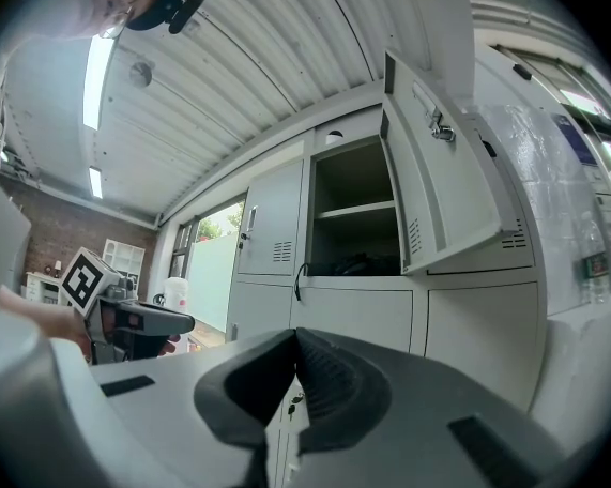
Q: What's the straight distance from pixel column 183, row 218 over to the umbrella at column 356, row 263? Reply in plain English.
A: About 374 cm.
Q: How much distance separates the camera from the umbrella at column 356, row 263? Reply in plain English.
A: About 39 cm.
Q: Has pixel column 240, row 168 got more than 100 cm of space between it and the camera?
A: Yes
